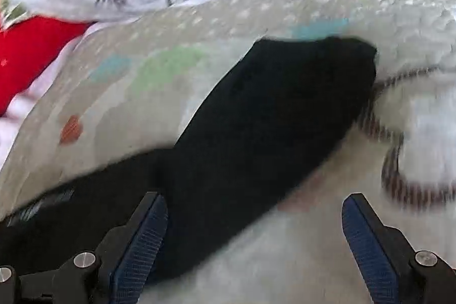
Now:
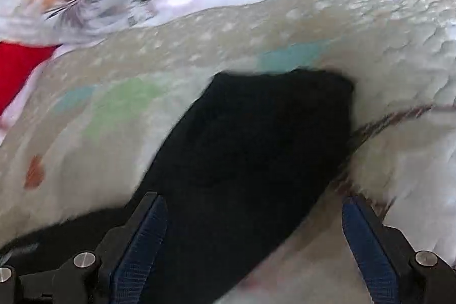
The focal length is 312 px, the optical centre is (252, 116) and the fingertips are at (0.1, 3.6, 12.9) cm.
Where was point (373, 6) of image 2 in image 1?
out of view
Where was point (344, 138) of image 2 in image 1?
[367, 89]
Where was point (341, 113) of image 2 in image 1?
[364, 71]
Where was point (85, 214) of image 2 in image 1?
[129, 158]
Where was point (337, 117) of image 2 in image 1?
[360, 74]
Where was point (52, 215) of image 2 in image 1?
[90, 165]
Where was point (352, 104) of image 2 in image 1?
[374, 63]
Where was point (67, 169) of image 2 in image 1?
[109, 123]
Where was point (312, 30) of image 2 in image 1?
[338, 11]
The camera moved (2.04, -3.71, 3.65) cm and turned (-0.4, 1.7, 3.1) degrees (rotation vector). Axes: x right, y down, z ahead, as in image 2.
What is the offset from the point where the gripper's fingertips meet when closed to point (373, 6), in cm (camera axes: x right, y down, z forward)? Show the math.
In image 1: out of view, so can't triangulate
Estimated depth: about 22.8 cm
Right of the camera: about 9.9 cm
Down from the camera: about -8.9 cm
From the fingertips = (right, down, depth) - fingertips = (9.9, -8.9, 22.8) - (0.1, 3.6, 12.9) = (9.8, -12.5, 9.9) cm
Would the fingertips close on that exact spot? no
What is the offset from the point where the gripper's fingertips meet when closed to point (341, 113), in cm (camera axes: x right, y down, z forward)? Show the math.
In image 1: (364, 71)
Lens distortion: too large to triangulate
Estimated depth: about 16.8 cm
Right of the camera = (x - centre x) * depth / focal length = (341 - 252) * 16.8 / 312 = 4.8 cm
Down from the camera = (y - centre y) * depth / focal length = (113 - 116) * 16.8 / 312 = -0.2 cm
From the fingertips = (right, down, depth) - fingertips = (4.8, -0.2, 16.8) - (0.1, 3.6, 12.9) = (4.7, -3.8, 3.9) cm
Would the fingertips close on that exact spot? no
